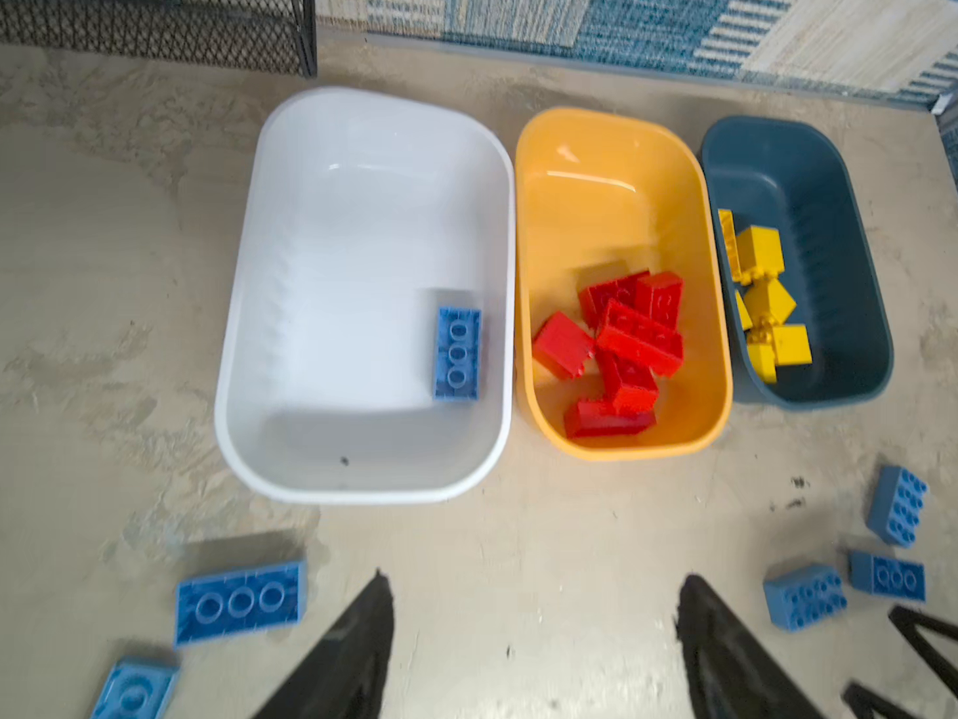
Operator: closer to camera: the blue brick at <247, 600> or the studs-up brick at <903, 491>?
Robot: The blue brick
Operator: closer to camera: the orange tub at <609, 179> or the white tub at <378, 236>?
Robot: The white tub
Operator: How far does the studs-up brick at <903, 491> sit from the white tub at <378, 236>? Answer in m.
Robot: 0.518 m
